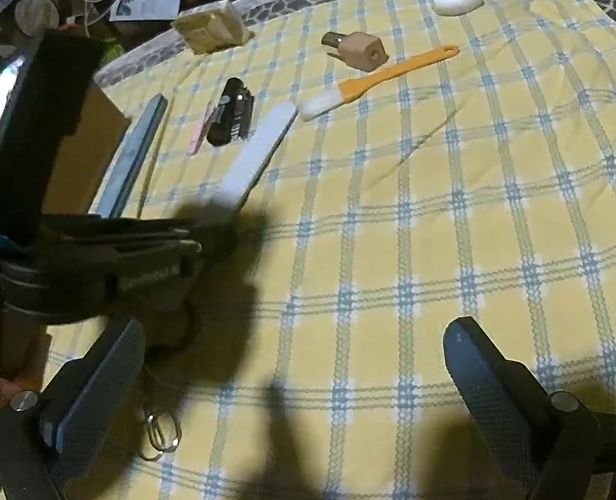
The surface at <602, 54> or the surface at <363, 445>: which one is nearer the camera?
Answer:
surface at <363, 445>
Which of these is closer to the viewer: the surface at <375, 171> or the surface at <212, 187>?
Answer:
surface at <375, 171>
Quick one: the surface at <339, 414> or the surface at <67, 252>, which is farther out from the camera?
Answer:
surface at <339, 414>
Depth to the surface at <295, 107>, please. (in inches) Leave out the unit.
Answer:
11
What distance separates the surface at <602, 54> from the surface at <339, 414> in inches? Leave out the unit.
Answer:
11
